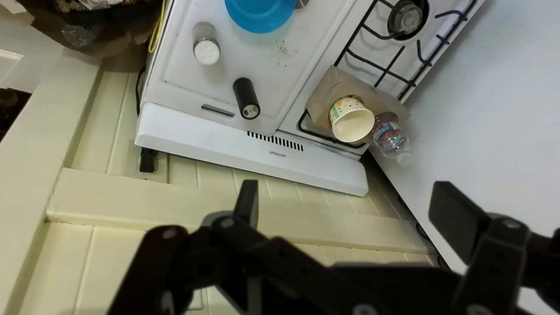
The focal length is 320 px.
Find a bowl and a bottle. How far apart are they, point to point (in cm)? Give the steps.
Bowl: at (261, 13), depth ~ 56.7 cm
Bottle: at (205, 44), depth ~ 50.1 cm
Offset across the image ~ 11.4 cm
Depth offset = 56.7 - 50.1 = 6.6 cm
Total distance = sqrt(offset across the image**2 + depth offset**2) = sqrt(11.4**2 + 6.6**2) = 13.2 cm
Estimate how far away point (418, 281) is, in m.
0.090
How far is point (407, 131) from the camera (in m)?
0.884
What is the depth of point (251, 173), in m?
0.752
